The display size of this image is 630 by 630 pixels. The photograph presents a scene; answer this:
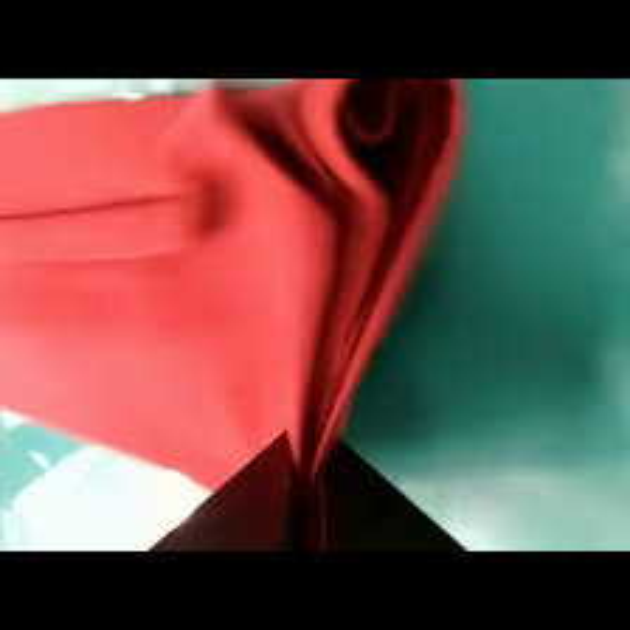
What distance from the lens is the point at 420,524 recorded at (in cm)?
11.2

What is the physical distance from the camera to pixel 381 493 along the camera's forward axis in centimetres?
12.4

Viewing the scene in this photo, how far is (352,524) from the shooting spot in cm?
11.1

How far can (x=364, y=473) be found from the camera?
132 millimetres

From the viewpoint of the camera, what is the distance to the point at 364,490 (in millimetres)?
124

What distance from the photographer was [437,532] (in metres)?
0.106

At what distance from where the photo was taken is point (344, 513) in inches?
4.55
